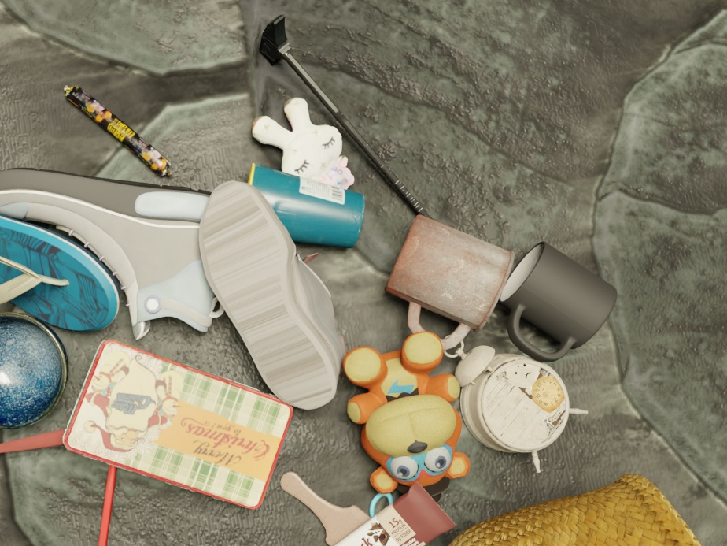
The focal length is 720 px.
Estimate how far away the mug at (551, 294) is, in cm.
74.2
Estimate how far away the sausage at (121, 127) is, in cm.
78.5
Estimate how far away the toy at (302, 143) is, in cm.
78.1
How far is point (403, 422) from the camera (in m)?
0.672
